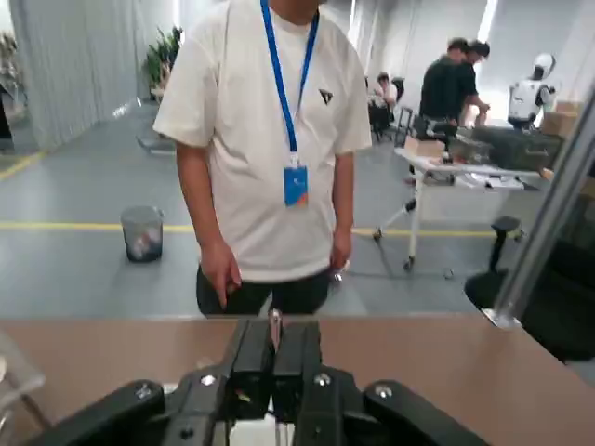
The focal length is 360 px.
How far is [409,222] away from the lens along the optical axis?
3296mm

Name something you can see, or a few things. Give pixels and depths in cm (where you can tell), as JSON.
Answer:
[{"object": "person", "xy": [270, 158], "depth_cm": 77.2}, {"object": "thin clear tube", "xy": [273, 321]}]

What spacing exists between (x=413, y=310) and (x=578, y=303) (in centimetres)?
79.0

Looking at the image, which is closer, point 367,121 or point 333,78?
point 333,78

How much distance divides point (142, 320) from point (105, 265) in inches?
67.89

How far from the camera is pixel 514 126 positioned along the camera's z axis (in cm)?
377.9

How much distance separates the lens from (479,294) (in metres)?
1.504

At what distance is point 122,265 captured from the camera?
218.9 cm

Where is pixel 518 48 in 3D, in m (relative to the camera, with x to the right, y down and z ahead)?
(2.950, -2.414, 4.824)

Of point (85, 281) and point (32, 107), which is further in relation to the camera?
point (32, 107)

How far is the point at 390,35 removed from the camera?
6.572 metres

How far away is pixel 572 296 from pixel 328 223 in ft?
4.401

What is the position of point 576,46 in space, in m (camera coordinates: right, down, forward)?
(3.166, -2.063, 4.093)

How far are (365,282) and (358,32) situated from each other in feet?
18.835

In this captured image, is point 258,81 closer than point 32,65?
Yes

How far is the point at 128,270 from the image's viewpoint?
7.007 ft

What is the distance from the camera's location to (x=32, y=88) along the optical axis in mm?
3767

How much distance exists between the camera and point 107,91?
5727mm
